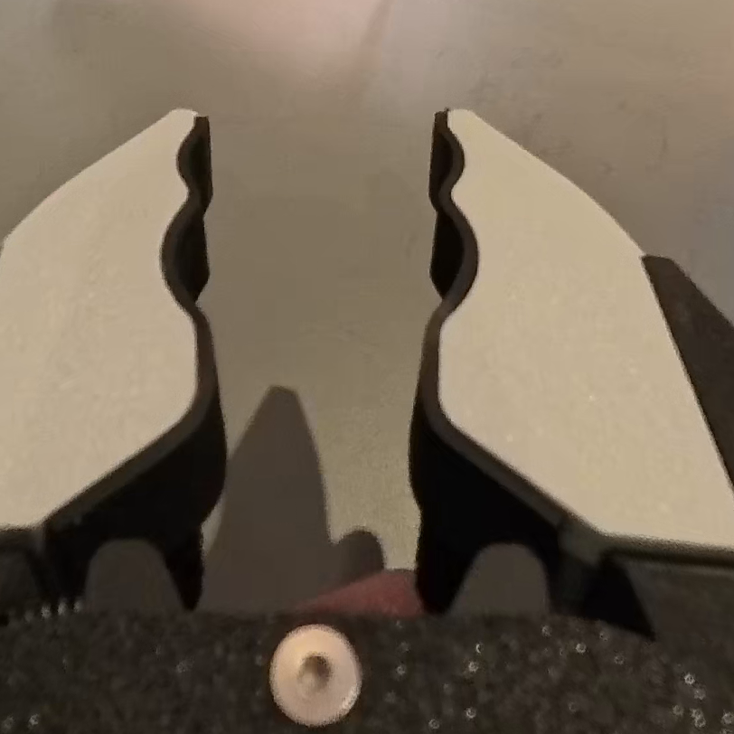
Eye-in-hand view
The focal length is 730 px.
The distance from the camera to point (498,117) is 10.1 in.
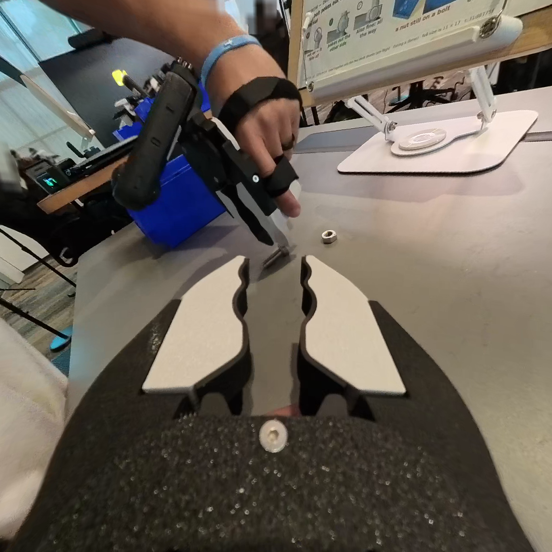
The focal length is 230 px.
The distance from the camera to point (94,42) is 105.9 in.
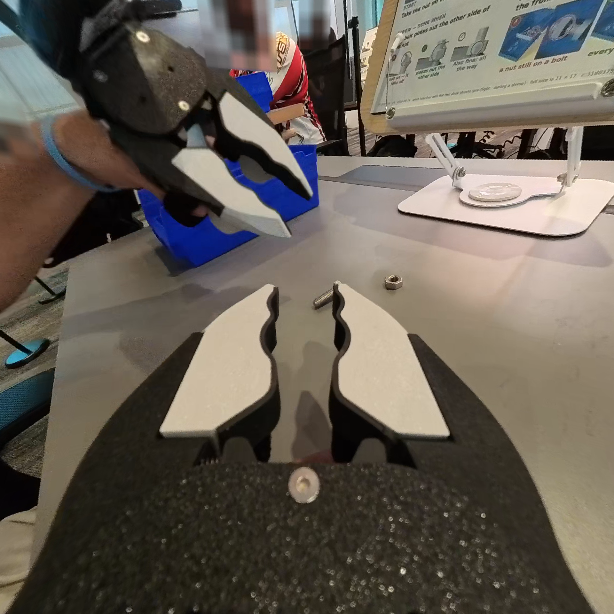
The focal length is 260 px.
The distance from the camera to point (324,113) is 58.5 in.
